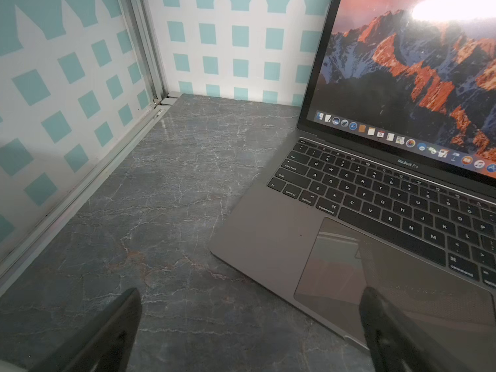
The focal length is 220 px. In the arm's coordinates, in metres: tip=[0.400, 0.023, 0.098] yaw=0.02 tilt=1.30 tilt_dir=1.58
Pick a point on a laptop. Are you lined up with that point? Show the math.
Laptop: at (404, 196)
Spot straight below the gripper: (245, 352)
Gap right in the image ≈ 0.181 m
Gap up in the image ≈ 0.133 m
Image right, in the arm's axes = (cos(yaw), sin(yaw)) = (cos(0.02), sin(0.02)) = (1.000, 0.020)
Image up, in the arm's axes = (-sin(yaw), cos(yaw)) = (-0.020, 1.000)
Move = gap right × image right + gap up × image up = 0.181 × (1.000, 0.020) + 0.133 × (-0.020, 1.000) = (0.178, 0.137) m
New position = tip + move = (0.400, 0.023) + (0.178, 0.137) = (0.578, 0.160) m
Distance to move = √(0.178² + 0.137²) = 0.225 m
Lined up (within 0.02 m)? 0.225 ≥ 0.02, so no
